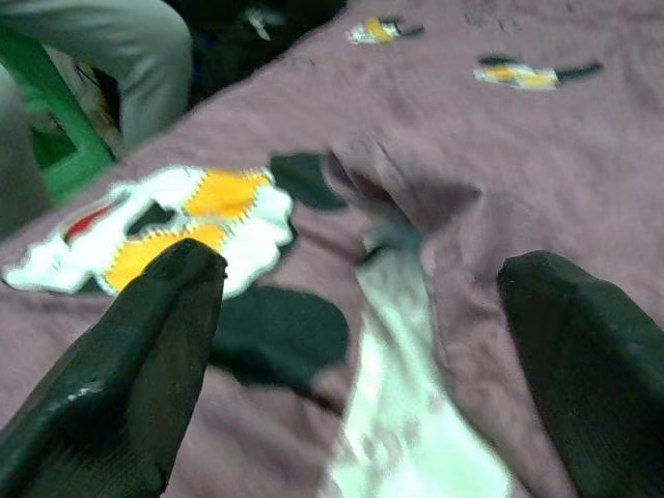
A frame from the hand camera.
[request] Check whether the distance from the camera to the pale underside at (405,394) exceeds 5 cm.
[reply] yep
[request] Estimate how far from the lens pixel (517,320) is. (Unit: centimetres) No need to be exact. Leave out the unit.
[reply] 10
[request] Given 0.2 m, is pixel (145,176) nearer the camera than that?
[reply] nope
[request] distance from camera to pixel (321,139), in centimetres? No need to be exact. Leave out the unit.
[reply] 40
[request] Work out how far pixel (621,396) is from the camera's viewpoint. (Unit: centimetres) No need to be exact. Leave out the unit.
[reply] 6
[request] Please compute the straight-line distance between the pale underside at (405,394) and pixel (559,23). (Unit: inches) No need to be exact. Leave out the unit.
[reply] 29
